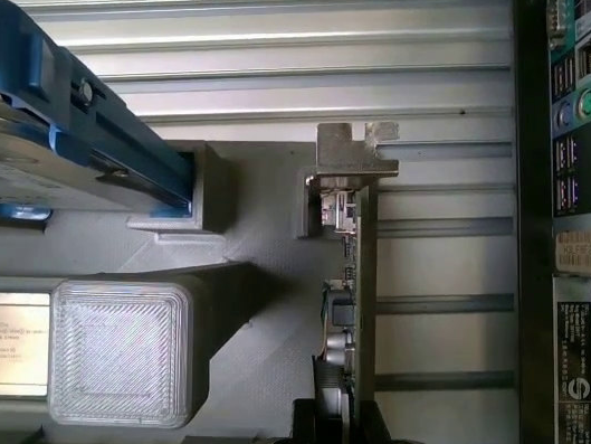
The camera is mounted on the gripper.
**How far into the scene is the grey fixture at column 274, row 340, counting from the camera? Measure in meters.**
0.220 meters.

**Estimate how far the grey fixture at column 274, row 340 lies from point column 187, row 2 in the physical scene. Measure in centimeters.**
18.5 centimeters.

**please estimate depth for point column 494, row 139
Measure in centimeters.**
22.9 centimeters.

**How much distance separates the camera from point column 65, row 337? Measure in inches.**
3.2 inches.

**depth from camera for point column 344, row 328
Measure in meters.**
0.144 meters.

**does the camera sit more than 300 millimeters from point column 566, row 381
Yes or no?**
No.

